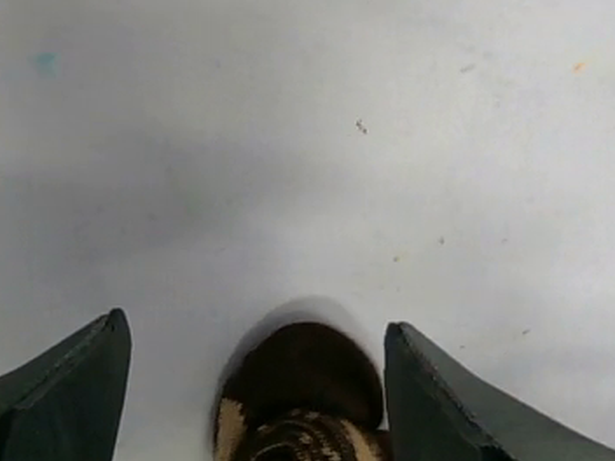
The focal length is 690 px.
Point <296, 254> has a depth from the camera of 0.233m.
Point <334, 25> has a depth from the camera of 0.212m.
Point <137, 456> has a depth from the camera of 0.226m.
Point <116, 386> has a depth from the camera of 0.138m.
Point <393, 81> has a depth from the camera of 0.232m.
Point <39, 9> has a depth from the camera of 0.166m.
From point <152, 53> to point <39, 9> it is 0.031m.
